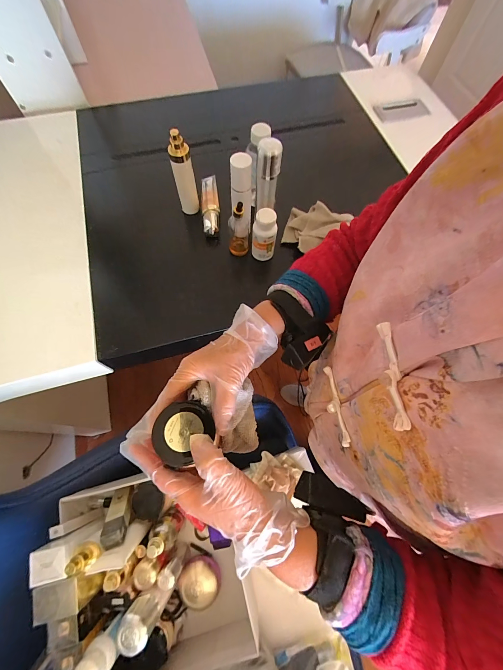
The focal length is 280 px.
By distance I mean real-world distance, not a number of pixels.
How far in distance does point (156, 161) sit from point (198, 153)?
0.389 ft

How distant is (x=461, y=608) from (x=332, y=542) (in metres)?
0.098

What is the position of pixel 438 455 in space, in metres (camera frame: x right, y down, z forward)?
(0.120, 0.077, 0.177)

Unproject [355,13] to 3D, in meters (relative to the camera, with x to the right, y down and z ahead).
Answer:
(0.654, -2.017, 1.732)

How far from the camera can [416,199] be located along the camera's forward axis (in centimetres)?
22.3

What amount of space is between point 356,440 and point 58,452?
1160 millimetres

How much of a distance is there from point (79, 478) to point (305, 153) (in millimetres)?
1129

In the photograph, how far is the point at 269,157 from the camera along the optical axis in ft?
1.627

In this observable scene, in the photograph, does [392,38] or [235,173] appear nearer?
[235,173]

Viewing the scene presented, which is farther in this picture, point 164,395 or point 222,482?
point 164,395

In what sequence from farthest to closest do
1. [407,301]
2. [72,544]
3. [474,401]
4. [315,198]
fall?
1. [315,198]
2. [72,544]
3. [407,301]
4. [474,401]

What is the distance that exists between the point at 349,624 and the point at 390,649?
0.102 feet

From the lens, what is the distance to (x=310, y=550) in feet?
0.785

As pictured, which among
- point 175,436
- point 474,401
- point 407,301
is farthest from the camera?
point 175,436

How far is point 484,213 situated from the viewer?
0.604 feet

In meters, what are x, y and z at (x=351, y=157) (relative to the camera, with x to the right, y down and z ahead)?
(0.391, -0.690, 1.075)

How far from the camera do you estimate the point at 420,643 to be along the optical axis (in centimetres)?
21.1

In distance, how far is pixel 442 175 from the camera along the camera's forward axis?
20.6 centimetres

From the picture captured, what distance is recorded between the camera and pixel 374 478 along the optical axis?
0.239 meters

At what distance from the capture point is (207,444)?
0.803 ft

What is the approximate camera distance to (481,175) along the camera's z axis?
0.616ft

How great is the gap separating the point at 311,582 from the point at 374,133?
134.4cm

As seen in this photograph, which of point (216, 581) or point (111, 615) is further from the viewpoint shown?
point (216, 581)
